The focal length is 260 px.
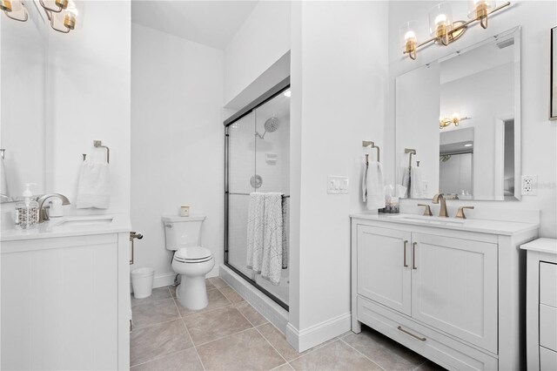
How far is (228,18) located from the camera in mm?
2734

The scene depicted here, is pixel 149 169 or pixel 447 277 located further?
pixel 149 169

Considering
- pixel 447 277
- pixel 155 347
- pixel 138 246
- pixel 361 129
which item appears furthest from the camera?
pixel 138 246

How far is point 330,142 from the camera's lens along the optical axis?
1.88 meters

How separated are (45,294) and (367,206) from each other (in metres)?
1.90

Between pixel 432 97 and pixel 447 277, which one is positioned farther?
pixel 432 97

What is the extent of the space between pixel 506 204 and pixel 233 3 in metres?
2.76

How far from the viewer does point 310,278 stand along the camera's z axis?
1.77 metres

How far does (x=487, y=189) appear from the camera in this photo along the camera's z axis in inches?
67.2

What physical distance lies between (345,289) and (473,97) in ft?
5.29

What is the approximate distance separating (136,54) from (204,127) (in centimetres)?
100

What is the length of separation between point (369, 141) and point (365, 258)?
92cm

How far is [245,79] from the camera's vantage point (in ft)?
9.04

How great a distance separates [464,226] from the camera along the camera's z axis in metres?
1.35

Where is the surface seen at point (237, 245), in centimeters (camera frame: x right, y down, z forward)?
(-47, 68, 300)

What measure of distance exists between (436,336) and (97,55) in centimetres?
282

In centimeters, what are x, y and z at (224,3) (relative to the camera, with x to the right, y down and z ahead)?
(-51, -174, 253)

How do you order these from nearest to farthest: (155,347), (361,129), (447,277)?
(447,277) < (155,347) < (361,129)

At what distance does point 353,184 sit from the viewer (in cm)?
202

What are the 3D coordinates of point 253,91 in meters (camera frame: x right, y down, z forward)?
(-0.27, -1.03, 2.88)

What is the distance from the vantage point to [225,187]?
3.25 meters

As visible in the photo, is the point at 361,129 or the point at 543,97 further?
the point at 361,129

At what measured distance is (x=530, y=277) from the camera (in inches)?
47.1
